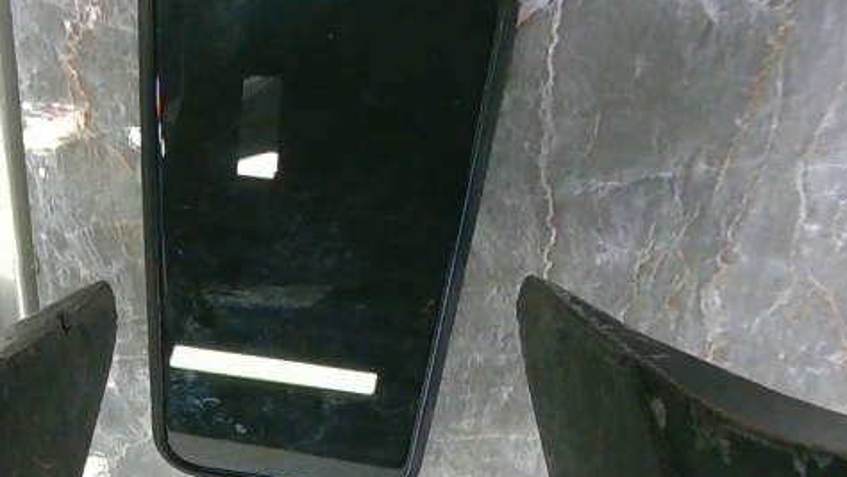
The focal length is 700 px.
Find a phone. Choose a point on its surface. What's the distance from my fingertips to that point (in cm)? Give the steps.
Where the fingertips would meet: at (315, 300), depth ≈ 14.9 cm
Phone: at (326, 58), depth ≈ 14.4 cm
Ahead = object depth − fingertip depth = 14.4 − 14.9 = -0.5 cm
Right of the fingertips ≈ 0.2 cm
Down from the fingertips ≈ -5.0 cm
Total distance = √(ahead² + right² + down²) = √((-0.5)² + 0.2² + (-5.0)²) = 5.0 cm
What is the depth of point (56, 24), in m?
0.155
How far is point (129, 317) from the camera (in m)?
0.193
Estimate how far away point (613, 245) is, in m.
0.169
